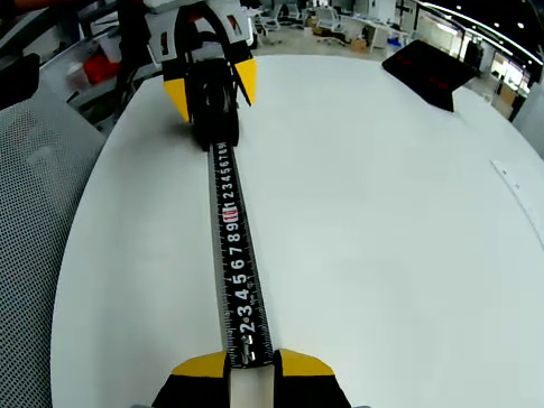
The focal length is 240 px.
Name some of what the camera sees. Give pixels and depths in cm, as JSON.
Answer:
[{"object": "blade", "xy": [233, 253], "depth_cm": 15.1}]

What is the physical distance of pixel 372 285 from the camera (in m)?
0.145

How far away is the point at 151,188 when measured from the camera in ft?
0.683

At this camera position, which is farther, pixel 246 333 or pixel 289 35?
pixel 289 35

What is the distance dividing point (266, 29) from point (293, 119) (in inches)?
175.57

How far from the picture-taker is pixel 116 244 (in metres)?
0.166

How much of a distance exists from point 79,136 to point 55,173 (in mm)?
77

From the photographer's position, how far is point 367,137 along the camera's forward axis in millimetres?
259

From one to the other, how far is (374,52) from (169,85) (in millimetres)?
4235

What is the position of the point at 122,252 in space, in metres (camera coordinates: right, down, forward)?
(-0.120, 0.037, 0.162)

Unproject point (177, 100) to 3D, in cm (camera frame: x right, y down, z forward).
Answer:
(-9.3, -10.9, 21.4)

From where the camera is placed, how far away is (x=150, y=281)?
14.6 centimetres

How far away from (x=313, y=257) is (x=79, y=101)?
1307 mm

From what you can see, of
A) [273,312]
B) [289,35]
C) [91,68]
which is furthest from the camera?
[289,35]

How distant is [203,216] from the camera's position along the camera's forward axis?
18.4 cm

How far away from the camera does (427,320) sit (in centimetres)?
12.6

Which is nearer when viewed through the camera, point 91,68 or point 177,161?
point 177,161

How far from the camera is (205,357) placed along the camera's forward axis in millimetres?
83
